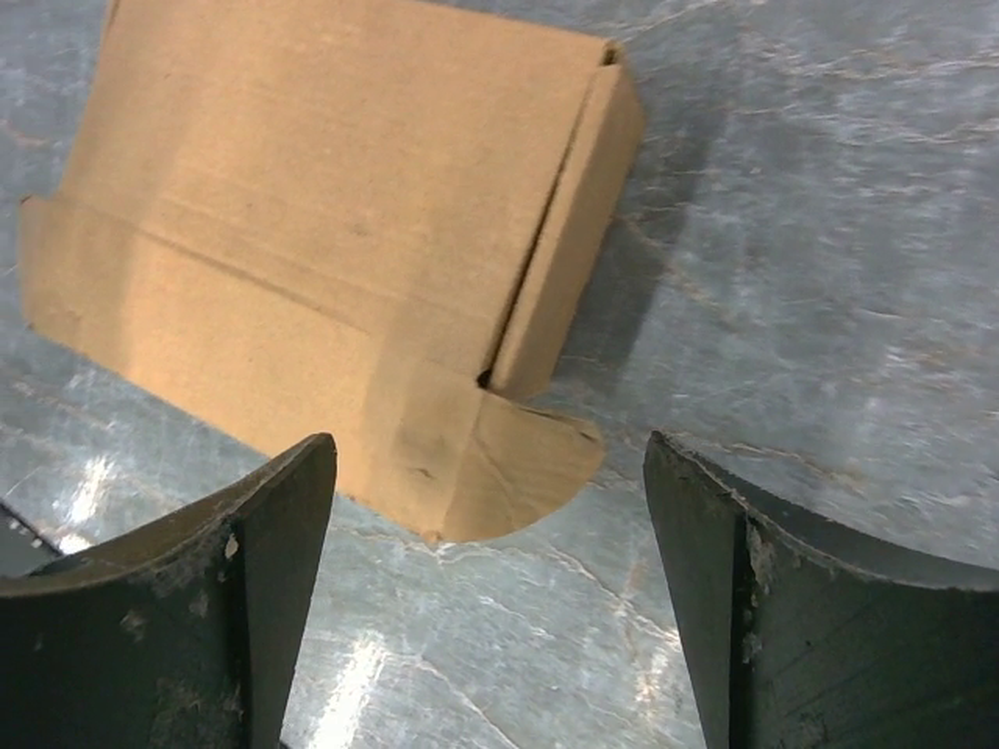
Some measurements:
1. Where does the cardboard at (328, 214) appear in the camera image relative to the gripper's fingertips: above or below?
above
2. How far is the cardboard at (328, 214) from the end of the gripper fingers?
3.2 inches
